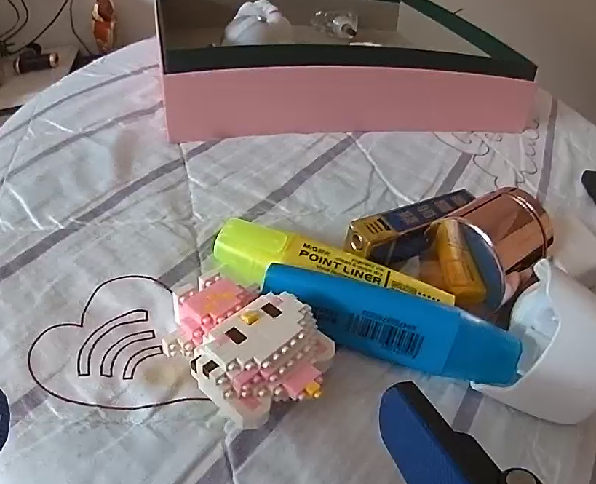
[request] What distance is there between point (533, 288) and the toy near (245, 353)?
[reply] 11.7 centimetres
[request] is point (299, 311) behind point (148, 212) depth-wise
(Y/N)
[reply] N
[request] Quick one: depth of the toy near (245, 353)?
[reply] 12.8 centimetres
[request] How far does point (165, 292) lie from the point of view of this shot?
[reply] 17.1 centimetres
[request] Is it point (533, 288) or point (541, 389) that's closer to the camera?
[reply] point (541, 389)
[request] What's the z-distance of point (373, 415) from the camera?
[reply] 14.3 centimetres
